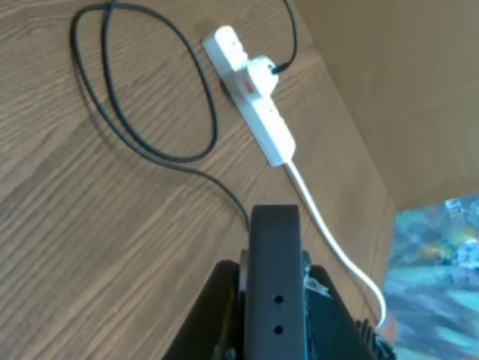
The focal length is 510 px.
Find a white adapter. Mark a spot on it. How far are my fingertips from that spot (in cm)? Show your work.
Where the fingertips would meet: pixel (274, 287), depth ~ 9.5 cm
White adapter: pixel (249, 77), depth ~ 66.1 cm
Forward = object depth - fingertip depth = 66.1 - 9.5 = 56.6 cm
Right of the fingertips ~ -3.8 cm
Down from the fingertips ~ -7.2 cm
Total distance = sqrt(forward**2 + right**2 + down**2) = sqrt(56.6**2 + (-3.8)**2 + (-7.2)**2) = 57.2 cm
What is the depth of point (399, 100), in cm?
104.5
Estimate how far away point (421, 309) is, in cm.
122.4
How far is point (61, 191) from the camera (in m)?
0.413
